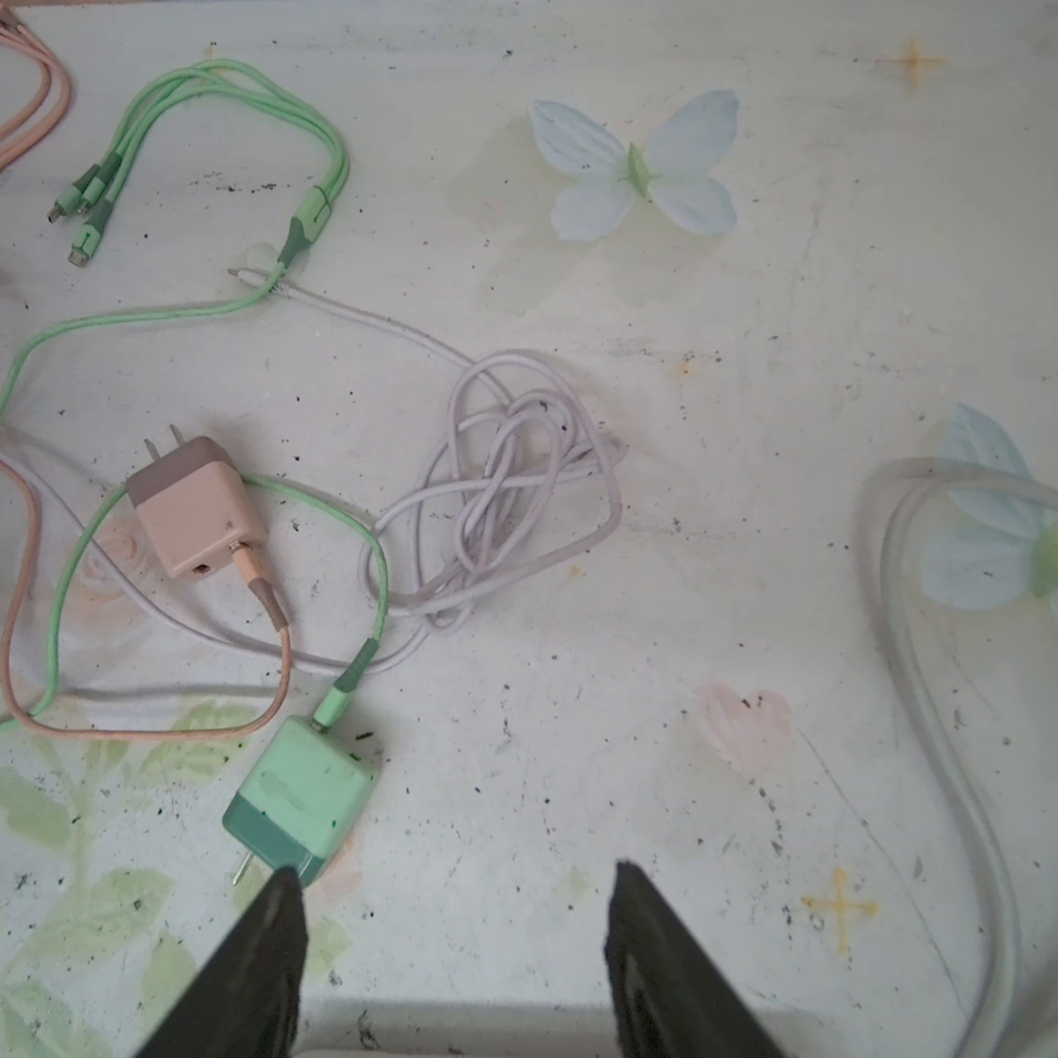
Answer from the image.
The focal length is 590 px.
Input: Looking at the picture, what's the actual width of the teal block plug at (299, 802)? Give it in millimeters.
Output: Around 42 mm
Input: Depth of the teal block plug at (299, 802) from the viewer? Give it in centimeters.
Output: Around 21.7 cm
